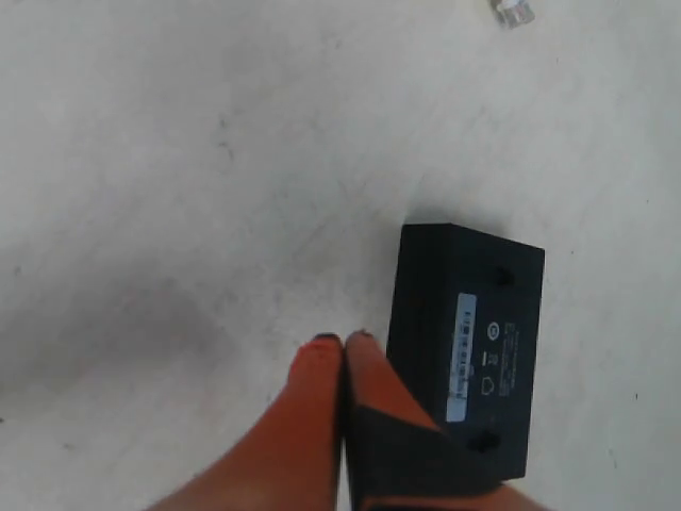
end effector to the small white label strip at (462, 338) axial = 5 cm
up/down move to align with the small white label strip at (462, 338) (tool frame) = 2 cm down
